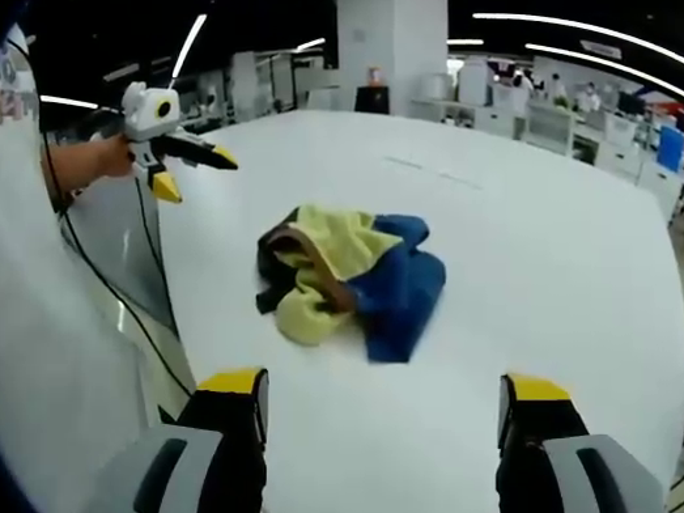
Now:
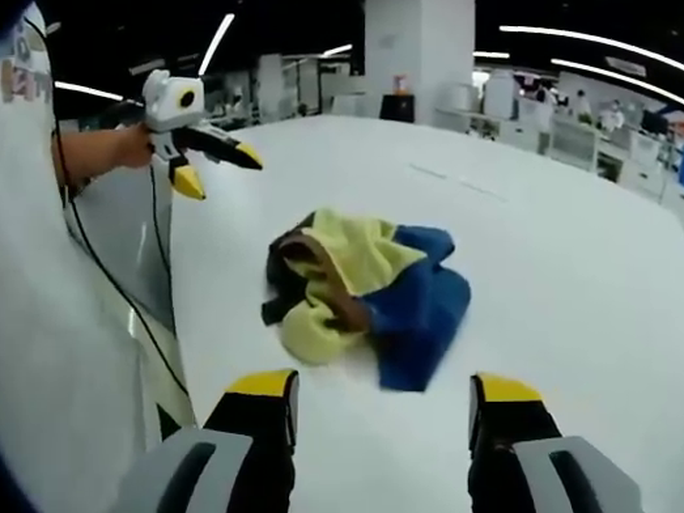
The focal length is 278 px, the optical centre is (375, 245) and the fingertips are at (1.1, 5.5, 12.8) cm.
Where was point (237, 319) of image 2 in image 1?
[233, 312]
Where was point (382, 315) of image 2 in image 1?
[366, 298]
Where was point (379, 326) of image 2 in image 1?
[364, 307]
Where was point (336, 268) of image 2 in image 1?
[323, 258]
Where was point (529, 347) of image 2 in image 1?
[503, 321]
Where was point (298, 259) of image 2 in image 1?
[287, 251]
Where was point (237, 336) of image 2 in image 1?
[234, 328]
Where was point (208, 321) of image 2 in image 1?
[206, 316]
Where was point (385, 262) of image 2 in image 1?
[366, 249]
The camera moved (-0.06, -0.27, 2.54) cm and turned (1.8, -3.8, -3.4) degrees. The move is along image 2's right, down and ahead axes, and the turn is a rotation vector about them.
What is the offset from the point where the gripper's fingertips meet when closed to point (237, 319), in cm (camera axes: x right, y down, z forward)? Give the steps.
Match in image 1: (233, 312)
Lens distortion: too large to triangulate
Estimated depth ≈ 25.0 cm
Right of the camera ≈ -14.0 cm
Down from the camera ≈ 7.5 cm
Offset = (right, down, depth) − fingertips = (-14.0, 7.5, 25.0) − (1.1, 5.5, 12.8) = (-15.1, 2.0, 12.2) cm
Is that point where the fingertips would close? no
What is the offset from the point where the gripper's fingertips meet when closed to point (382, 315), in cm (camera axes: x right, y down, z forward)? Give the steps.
Match in image 1: (366, 298)
Lens distortion: small
Corrected for the turn = (366, 298) rotated by (-1.8, 3.8, 3.4) degrees = (381, 307)
Disparity in y = 307 − 315 = -8 px, too small to triangulate
Estimated depth ≈ 21.2 cm
Right of the camera = (x − centre x) × depth ÷ focal length = (382 − 375) × 21.2 ÷ 278 = 0.5 cm
Down from the camera = (y − centre y) × depth ÷ focal length = (315 − 245) × 21.2 ÷ 278 = 5.3 cm
Offset = (right, down, depth) − fingertips = (0.5, 5.3, 21.2) − (1.1, 5.5, 12.8) = (-0.6, -0.2, 8.4) cm
Is that point where the fingertips would close? no
